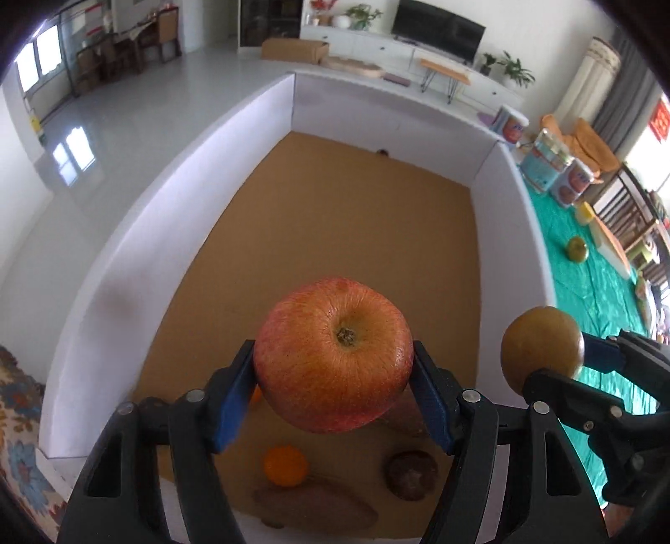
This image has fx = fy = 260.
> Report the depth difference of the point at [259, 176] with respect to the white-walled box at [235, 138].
Roughly 6.8 centimeters
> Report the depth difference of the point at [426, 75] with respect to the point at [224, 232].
Roughly 160.5 centimeters
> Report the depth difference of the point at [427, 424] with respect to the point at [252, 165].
Roughly -19.9 centimeters
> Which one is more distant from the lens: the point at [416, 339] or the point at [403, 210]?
The point at [403, 210]
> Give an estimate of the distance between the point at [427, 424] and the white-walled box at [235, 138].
Roughly 26.1 centimeters
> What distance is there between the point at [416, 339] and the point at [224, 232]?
Roughly 20.6 centimeters
